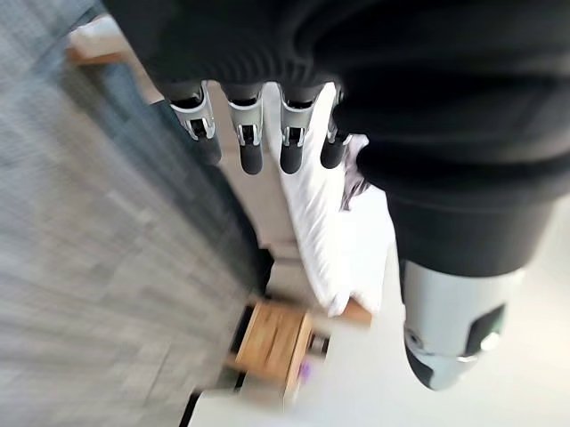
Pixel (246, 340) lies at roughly 146.1cm from the camera.
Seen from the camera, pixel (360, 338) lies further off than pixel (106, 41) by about 109.2cm.
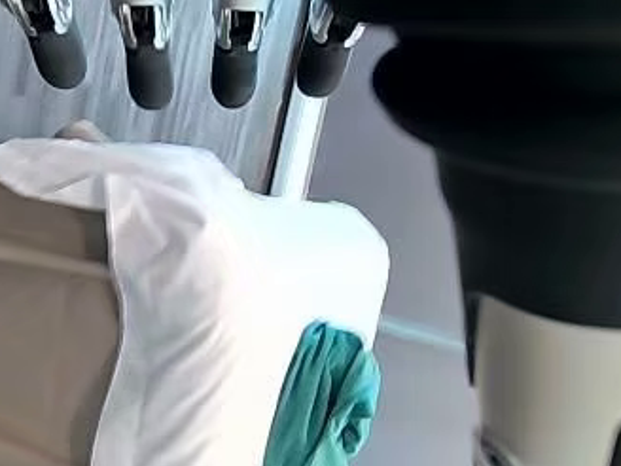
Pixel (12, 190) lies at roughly 51.2cm from the camera.
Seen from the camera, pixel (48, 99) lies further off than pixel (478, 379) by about 76.9cm.
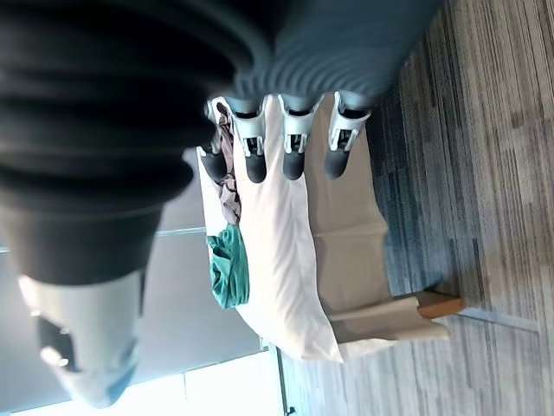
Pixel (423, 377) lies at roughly 90.3cm from the camera.
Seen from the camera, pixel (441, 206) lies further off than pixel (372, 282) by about 11.8cm.
